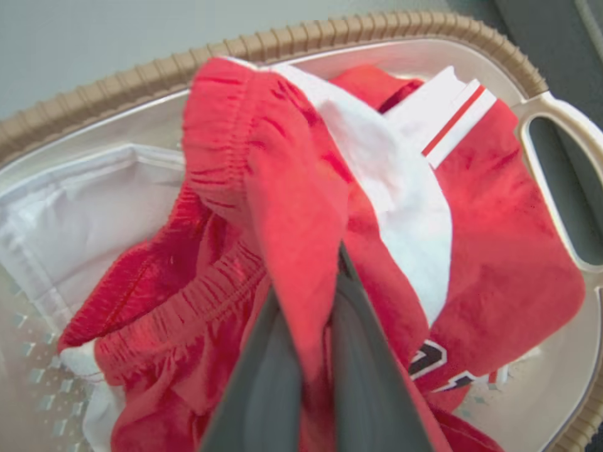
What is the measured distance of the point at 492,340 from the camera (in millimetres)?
141

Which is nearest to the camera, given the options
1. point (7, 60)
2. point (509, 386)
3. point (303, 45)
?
point (303, 45)

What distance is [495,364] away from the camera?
143mm

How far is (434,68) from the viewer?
0.167 meters

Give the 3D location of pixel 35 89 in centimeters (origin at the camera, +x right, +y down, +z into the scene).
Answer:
(-20.2, -10.4, 22.5)

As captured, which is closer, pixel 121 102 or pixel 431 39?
pixel 121 102

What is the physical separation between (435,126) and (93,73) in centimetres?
25.7

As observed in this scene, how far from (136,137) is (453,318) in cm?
16.3

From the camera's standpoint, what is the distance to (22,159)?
10.2 centimetres

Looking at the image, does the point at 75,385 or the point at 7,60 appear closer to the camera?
the point at 75,385

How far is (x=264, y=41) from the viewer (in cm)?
12.4

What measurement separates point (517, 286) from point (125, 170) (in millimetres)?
187

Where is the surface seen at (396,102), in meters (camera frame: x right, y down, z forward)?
(0.048, -0.063, 0.151)

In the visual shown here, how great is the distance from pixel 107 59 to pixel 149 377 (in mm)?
242

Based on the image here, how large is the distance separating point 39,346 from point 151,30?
0.245 metres

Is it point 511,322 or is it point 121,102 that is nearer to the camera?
point 121,102

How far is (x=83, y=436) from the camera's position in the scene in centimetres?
13.5

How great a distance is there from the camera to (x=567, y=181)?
357mm

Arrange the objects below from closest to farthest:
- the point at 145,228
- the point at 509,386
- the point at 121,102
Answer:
the point at 121,102, the point at 145,228, the point at 509,386

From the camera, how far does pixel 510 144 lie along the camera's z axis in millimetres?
154

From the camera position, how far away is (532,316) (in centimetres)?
14.0

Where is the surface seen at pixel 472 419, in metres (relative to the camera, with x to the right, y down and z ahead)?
(0.104, 0.117, 0.182)
